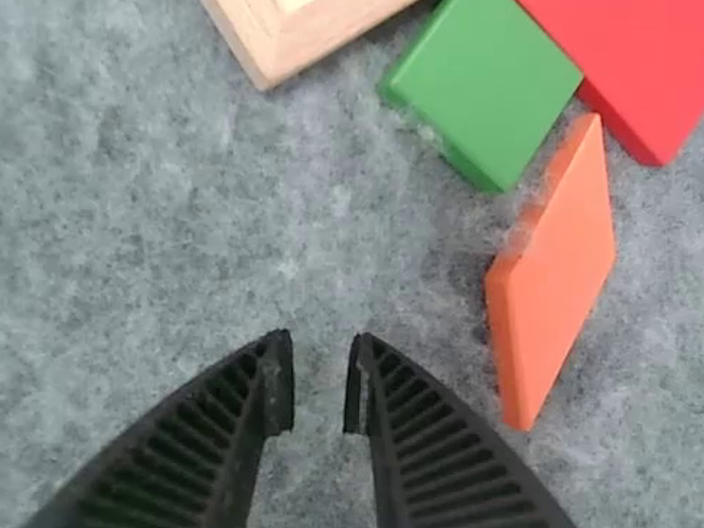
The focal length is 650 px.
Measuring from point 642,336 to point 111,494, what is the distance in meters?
0.129

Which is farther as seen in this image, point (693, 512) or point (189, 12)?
point (693, 512)

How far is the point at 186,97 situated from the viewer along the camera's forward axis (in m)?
0.120

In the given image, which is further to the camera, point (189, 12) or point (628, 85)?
point (628, 85)

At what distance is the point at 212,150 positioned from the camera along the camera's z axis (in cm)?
12.2

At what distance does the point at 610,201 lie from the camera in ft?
0.510

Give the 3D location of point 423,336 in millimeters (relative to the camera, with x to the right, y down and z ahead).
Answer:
(15, 16, 141)

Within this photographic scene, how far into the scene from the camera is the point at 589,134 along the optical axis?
0.480 ft

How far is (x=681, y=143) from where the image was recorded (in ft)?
0.513

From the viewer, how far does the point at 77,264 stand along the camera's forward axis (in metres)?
0.115

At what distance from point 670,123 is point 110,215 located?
0.127 meters

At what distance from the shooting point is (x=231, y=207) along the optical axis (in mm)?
124

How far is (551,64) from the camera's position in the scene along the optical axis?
13.9 centimetres

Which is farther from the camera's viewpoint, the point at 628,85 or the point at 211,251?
the point at 628,85

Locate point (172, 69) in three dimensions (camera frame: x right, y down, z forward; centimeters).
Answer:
(-3.3, -3.6, 11.8)

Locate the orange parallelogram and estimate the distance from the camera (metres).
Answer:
[550, 271], 0.141 metres

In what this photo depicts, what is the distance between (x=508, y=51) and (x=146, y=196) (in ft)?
0.258

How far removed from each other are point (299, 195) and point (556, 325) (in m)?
0.062
